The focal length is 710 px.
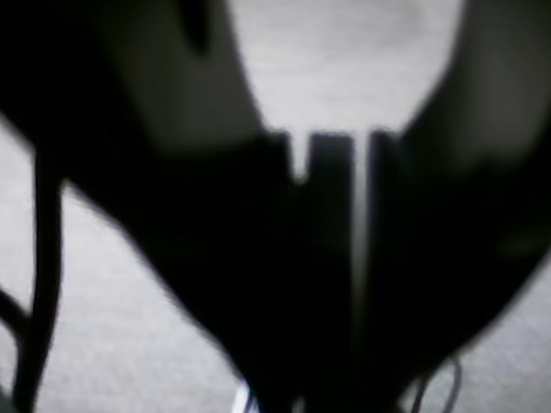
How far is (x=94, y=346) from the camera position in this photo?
77.0cm

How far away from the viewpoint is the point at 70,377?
2.430 ft

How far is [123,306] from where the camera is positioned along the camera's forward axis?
2.667ft

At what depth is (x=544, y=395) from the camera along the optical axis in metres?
0.676

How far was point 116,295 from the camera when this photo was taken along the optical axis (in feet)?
2.721
